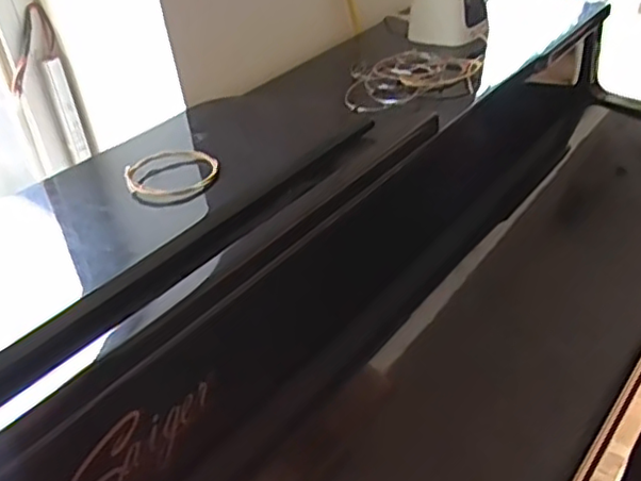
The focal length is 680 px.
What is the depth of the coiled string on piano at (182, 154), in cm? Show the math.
Edges: (123, 175), (218, 171)
Physical size ≈ 6.9 cm
Size in the image = √((218 − 123)² + (175 − 171)²) = 95 px
Distance from the camera = focal length × physical size ÷ size in the image = 680 × 6.9 ÷ 95 = 49.4 cm
